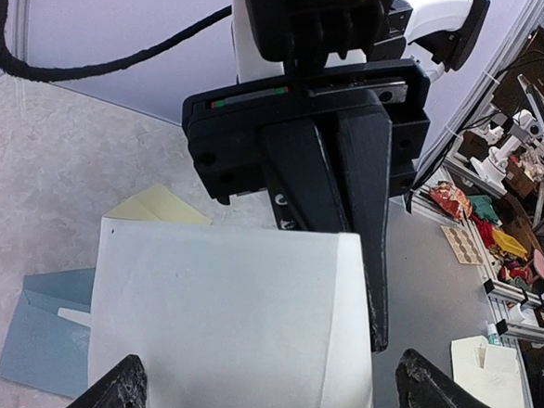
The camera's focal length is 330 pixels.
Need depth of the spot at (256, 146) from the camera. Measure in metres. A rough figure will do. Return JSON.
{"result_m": 0.12}

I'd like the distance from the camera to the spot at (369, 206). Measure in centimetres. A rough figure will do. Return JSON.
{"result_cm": 10}

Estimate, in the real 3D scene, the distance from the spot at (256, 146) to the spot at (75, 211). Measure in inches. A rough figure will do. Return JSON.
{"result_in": 15}

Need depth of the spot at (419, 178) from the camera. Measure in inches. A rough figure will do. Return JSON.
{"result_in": 28}

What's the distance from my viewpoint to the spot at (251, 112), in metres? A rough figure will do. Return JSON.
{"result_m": 0.11}

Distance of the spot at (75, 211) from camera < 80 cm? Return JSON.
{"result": true}

